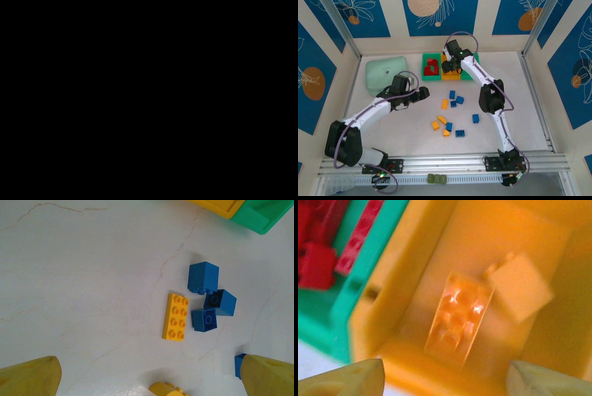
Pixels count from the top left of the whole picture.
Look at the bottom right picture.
Input: How far away along the pointing direction is the orange bin located at (426, 224) from the gripper fingertips?
Output: Estimated 6.3cm.
Input: Which way is the green bin located at (310, 314) from the gripper, left or right?
Output: From what I can see, left.
Input: If the jaws kept going straight ahead, would they pass within 1.9cm of the orange bin located at (426, 224)? Write 1 for yes and 0 for no.
Output: 0
Input: How far forward until the jaws are level with the green bin located at (310, 314)?
Output: Looks like 5.7cm.
